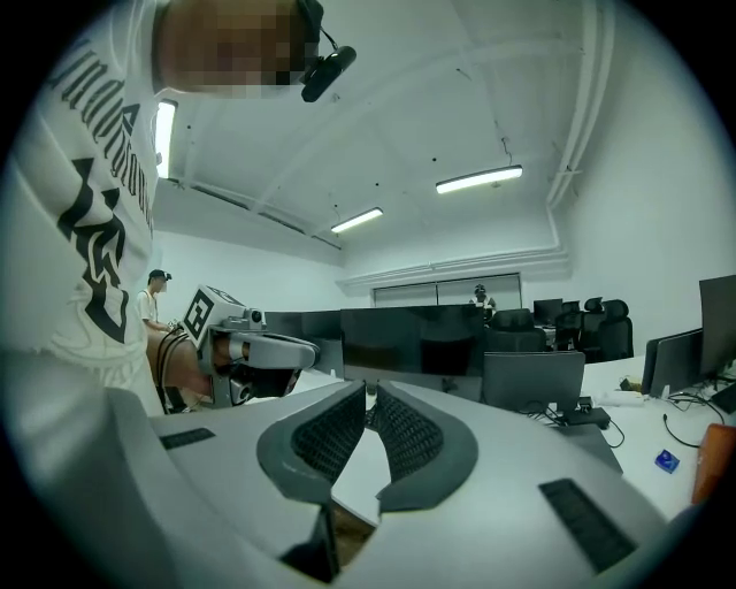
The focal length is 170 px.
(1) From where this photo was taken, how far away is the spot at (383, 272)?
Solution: Around 154.2 inches.
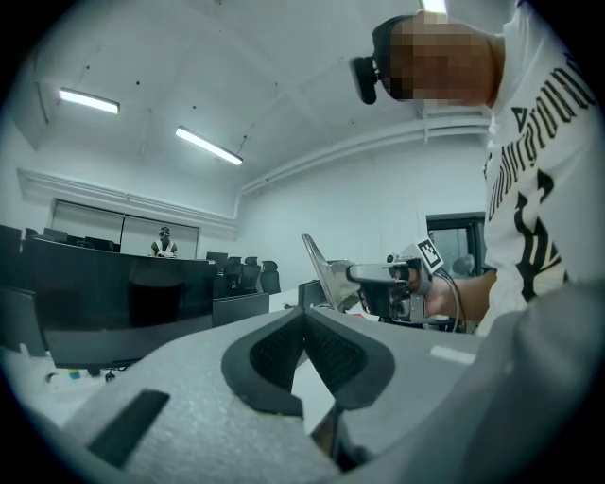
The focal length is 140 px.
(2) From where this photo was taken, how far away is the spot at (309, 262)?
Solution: Around 97.6 inches.
